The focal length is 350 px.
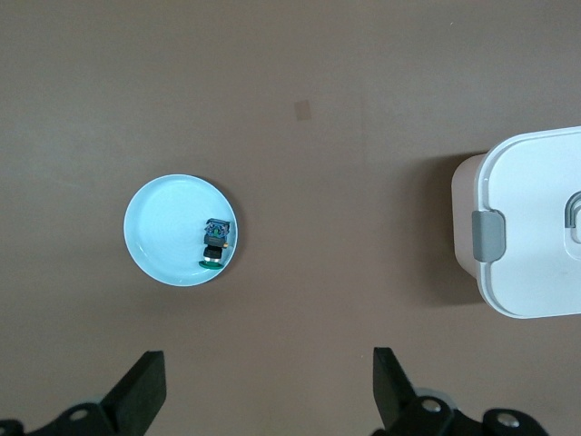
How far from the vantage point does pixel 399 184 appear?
57.5cm

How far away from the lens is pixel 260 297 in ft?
1.98

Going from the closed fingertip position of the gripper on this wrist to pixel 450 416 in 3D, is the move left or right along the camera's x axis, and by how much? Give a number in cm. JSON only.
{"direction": "right", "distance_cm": 5.5}

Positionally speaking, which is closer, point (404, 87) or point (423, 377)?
point (404, 87)

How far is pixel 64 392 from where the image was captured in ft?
2.06

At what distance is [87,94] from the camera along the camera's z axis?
55.4 cm

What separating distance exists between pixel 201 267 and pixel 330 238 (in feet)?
0.73

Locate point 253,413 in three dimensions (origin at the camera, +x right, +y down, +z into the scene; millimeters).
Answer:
(-72, 349, 635)

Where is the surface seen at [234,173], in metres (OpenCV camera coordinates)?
(-0.095, -0.078, 0.572)

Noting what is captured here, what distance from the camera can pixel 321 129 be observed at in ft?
1.84

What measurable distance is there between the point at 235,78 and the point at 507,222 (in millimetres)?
437

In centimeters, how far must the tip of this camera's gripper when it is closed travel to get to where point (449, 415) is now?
8.6

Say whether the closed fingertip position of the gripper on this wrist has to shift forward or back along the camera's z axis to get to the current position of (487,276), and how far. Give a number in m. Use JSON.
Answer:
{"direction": "forward", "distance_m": 0.282}

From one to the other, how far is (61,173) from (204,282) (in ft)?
0.97

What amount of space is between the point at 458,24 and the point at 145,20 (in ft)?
1.59

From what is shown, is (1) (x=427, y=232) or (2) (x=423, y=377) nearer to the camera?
(1) (x=427, y=232)

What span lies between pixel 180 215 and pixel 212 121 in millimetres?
162

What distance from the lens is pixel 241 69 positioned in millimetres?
548

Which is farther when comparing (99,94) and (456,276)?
(456,276)

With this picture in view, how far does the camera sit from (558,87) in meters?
0.55

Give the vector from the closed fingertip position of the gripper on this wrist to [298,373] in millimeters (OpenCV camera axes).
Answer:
(19, 208, 460)

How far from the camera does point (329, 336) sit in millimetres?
613

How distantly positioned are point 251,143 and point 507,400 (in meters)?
0.64

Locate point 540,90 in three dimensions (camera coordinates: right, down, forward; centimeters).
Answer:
(39.2, -20.9, 55.3)

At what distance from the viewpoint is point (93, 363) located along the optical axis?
0.62 metres
